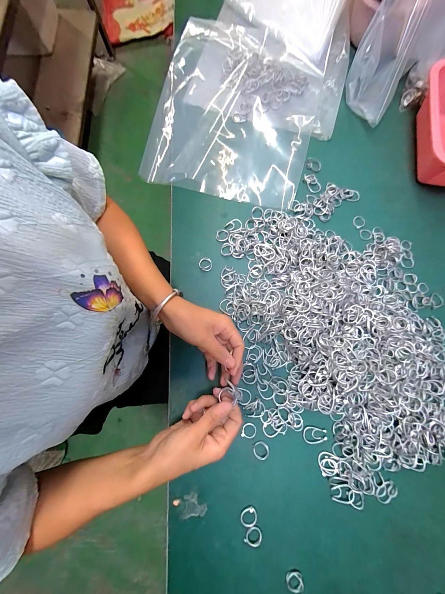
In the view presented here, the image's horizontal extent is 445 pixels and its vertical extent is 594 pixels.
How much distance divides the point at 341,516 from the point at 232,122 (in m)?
0.69

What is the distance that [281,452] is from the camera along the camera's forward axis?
13.80 inches

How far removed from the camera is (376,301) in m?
0.39

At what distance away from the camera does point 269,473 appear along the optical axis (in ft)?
1.13

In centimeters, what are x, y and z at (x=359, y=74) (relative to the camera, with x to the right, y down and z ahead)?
(25.8, -41.8, 45.2)

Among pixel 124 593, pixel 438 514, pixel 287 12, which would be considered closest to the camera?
pixel 438 514

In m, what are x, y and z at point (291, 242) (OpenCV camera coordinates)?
(0.119, -0.094, 0.414)

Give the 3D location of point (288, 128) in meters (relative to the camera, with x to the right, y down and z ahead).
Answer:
(0.132, -0.337, 0.482)

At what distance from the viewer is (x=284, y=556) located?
323 mm

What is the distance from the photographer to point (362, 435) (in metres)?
0.35

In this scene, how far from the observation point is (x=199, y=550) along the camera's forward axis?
321 millimetres

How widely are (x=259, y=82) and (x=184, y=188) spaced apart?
0.29 meters

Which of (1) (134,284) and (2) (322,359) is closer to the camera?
(1) (134,284)

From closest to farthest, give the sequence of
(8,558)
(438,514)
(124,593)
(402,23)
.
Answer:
(8,558) < (438,514) < (402,23) < (124,593)

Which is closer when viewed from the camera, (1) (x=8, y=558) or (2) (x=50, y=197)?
(2) (x=50, y=197)

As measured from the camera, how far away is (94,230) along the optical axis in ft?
0.88

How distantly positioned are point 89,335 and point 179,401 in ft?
0.65

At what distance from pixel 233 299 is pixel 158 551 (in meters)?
1.09

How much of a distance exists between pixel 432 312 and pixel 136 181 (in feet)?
4.51

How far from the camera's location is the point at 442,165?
38.3cm

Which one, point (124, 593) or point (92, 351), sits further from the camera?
point (124, 593)

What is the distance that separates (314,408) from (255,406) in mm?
86

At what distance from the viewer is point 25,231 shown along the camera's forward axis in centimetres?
19.2
